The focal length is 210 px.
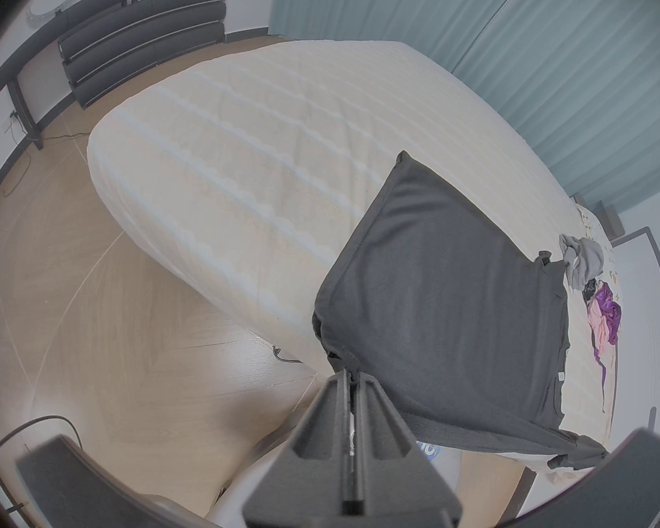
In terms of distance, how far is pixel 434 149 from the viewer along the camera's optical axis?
0.375 m

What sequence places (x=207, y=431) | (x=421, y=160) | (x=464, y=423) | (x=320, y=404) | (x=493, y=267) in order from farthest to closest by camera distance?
(x=207, y=431), (x=421, y=160), (x=493, y=267), (x=464, y=423), (x=320, y=404)

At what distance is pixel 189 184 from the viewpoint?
22.0 centimetres

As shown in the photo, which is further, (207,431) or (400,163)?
(207,431)

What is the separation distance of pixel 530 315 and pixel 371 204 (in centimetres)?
37.9

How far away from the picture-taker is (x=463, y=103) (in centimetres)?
60.4

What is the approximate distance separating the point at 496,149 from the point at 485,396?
0.724 meters

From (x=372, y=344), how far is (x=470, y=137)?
0.627 meters

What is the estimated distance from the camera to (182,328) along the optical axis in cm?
52.9

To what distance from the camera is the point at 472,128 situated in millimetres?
510

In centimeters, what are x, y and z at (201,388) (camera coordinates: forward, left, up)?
(48.3, 36.4, -33.8)

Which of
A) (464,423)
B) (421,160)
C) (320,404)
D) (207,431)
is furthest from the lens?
(207,431)

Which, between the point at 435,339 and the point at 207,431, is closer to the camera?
the point at 435,339

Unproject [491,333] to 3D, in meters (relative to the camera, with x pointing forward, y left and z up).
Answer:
(0.252, -0.241, -0.104)

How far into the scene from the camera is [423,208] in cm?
29.6

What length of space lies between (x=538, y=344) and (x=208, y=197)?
0.595 metres

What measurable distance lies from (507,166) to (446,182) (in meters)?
0.420

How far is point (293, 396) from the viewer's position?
0.545 metres

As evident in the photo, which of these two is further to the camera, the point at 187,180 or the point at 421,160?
the point at 421,160

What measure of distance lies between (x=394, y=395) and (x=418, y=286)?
0.131 meters

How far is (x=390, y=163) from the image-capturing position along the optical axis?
31.7cm

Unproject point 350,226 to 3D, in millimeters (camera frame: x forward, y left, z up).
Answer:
(256, -24, 47)

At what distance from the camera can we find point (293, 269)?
221 mm
